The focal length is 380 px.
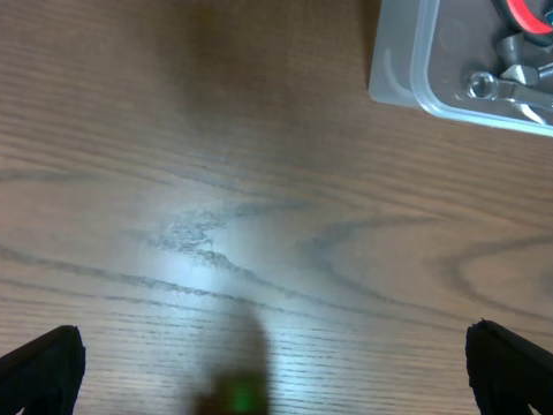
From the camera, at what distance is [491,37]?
0.836ft

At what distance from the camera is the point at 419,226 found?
0.926ft

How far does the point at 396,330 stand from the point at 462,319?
57 millimetres

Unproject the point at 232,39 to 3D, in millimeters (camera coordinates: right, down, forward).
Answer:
(-28, -107, 240)

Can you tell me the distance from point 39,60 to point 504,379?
278 mm

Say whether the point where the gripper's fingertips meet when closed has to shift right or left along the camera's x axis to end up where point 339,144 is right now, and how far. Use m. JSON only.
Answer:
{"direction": "right", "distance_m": 0.042}

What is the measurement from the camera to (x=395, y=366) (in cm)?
30.8

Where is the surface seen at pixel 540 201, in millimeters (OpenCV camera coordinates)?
(210, -5, 288)

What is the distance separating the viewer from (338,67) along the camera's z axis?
250mm

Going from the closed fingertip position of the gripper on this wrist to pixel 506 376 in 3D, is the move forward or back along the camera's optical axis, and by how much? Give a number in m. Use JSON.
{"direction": "back", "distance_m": 0.017}

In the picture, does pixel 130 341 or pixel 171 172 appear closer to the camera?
pixel 171 172

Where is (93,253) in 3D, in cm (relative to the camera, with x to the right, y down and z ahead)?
(-12.6, 3.1, 26.1)

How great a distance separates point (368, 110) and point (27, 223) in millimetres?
243

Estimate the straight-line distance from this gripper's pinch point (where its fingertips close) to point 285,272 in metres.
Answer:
0.184

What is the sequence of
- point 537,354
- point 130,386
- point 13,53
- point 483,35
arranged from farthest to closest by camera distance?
point 130,386, point 483,35, point 13,53, point 537,354

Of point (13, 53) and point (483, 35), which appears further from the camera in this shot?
point (483, 35)

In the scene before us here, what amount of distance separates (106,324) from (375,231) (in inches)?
8.20

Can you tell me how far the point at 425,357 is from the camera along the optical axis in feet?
1.013

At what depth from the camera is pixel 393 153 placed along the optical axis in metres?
0.268

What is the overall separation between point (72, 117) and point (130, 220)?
7.5cm

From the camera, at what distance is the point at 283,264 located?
0.910ft

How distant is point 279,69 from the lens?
0.247m

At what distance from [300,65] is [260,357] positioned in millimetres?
218

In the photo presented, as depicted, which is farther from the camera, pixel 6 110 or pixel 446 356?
pixel 446 356

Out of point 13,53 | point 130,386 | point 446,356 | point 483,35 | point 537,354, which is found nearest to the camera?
point 537,354

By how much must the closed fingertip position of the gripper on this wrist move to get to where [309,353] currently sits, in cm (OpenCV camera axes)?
(2.4, 8.2, 20.1)

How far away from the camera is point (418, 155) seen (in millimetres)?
270
